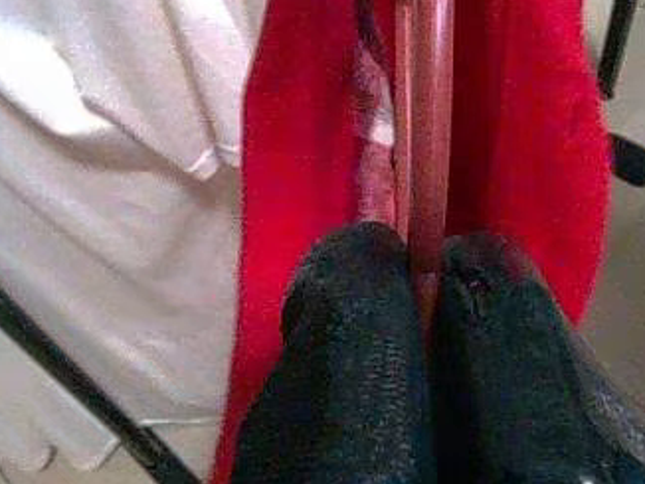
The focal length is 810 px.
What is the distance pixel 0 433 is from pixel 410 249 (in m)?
0.913

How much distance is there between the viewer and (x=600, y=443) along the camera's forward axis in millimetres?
60

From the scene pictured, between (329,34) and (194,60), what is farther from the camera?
(194,60)

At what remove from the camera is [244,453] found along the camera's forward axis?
0.068 meters

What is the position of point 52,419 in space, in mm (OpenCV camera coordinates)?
(-284, 187, 859)

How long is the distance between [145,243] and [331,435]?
56.7cm

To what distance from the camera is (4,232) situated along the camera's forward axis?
1.911 ft

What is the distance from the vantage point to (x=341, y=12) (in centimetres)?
14.7

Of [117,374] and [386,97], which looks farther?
[117,374]

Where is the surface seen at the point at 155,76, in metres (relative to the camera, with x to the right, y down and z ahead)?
(-0.091, -0.090, 0.438)

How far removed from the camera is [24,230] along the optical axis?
0.586m

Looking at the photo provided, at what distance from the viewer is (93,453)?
2.948 ft

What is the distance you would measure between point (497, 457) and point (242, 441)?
2.2 cm

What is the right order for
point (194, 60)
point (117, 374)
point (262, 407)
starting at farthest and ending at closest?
point (117, 374) → point (194, 60) → point (262, 407)

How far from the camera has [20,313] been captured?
2.148 feet

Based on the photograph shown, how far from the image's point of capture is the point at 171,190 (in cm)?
55.9

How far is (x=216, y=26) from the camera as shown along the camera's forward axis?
1.338ft

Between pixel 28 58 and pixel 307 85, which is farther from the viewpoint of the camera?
pixel 28 58

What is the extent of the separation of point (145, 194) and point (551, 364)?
1.689ft

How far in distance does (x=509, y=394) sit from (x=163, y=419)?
908mm

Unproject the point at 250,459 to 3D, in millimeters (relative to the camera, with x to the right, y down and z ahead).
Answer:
(-6, 18, 66)

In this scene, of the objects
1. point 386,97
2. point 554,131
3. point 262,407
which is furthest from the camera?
point 386,97

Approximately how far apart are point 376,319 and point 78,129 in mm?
442
